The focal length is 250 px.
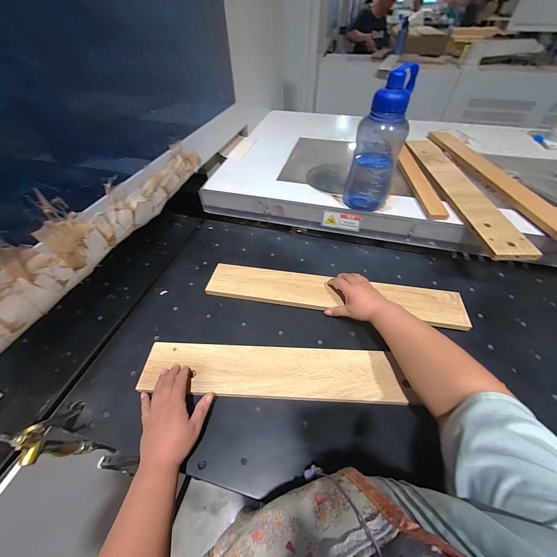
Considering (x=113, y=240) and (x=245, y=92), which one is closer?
(x=113, y=240)

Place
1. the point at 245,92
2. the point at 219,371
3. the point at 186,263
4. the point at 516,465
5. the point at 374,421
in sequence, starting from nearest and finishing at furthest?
the point at 516,465
the point at 374,421
the point at 219,371
the point at 186,263
the point at 245,92

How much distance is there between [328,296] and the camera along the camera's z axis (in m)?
0.544

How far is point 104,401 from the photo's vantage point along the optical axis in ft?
1.390

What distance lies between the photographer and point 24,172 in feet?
2.186

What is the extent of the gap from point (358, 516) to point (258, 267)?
1.604 ft

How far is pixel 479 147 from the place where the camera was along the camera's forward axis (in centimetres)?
84.3

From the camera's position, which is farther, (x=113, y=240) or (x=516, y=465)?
(x=113, y=240)

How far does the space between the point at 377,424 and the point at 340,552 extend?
0.228m

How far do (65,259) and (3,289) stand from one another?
0.076 m

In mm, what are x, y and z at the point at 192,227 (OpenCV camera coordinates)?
(-267, -158, 759)

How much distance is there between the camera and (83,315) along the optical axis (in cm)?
54.6

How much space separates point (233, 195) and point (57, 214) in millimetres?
406

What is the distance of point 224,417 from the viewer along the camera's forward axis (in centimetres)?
40.4

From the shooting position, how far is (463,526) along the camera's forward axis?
0.616ft

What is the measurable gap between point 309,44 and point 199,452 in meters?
2.204

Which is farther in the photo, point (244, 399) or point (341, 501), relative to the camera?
point (244, 399)

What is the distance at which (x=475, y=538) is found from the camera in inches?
7.02

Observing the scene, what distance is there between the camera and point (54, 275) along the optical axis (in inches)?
14.08

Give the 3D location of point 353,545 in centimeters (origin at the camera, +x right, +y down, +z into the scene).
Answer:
(6.0, 21.3, 19.6)

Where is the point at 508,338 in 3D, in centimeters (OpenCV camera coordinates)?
(46.1, 12.1, 49.3)

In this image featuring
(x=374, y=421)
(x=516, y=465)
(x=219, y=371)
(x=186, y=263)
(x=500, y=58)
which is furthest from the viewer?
(x=500, y=58)

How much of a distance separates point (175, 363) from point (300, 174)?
604 millimetres
